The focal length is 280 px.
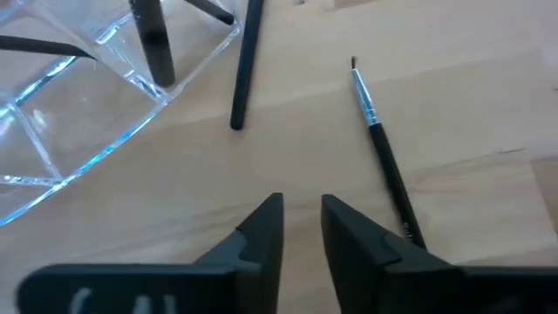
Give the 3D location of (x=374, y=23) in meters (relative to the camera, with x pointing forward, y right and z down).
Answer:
(0.141, 0.047, -0.069)

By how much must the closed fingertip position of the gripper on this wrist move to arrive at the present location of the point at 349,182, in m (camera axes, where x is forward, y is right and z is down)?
(0.023, 0.022, -0.008)

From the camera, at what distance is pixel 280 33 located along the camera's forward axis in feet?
0.474

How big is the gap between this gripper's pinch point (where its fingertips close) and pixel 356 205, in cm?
3.2

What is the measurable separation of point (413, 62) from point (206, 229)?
12.9 centimetres

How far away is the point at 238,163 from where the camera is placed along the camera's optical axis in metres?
0.138

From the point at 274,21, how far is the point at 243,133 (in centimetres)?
6.1

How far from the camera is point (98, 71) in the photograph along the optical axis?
5.92 inches

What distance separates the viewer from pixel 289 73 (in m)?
0.141

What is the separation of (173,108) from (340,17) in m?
0.097

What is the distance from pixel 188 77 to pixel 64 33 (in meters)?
0.078

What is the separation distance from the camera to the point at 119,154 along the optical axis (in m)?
0.144

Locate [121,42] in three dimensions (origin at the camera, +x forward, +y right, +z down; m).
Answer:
(0.151, -0.086, -0.063)

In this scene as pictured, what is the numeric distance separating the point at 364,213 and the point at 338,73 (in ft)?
0.225

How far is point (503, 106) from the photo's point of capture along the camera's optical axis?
130 mm

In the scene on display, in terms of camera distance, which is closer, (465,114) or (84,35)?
(465,114)

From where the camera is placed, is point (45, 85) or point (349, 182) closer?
point (349, 182)

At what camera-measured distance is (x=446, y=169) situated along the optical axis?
129 millimetres

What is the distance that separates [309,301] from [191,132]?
0.098 meters

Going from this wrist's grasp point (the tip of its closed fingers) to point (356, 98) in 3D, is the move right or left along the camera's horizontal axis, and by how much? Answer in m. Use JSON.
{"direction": "right", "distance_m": 0.026}

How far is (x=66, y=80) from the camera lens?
15.1cm

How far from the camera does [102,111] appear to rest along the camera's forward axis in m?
0.147

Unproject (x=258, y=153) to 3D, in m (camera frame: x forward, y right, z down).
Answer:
(0.138, -0.011, -0.003)

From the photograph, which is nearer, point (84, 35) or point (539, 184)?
point (539, 184)

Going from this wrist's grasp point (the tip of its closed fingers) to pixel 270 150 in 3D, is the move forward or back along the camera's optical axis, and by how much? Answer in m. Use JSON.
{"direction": "forward", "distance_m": 0.028}
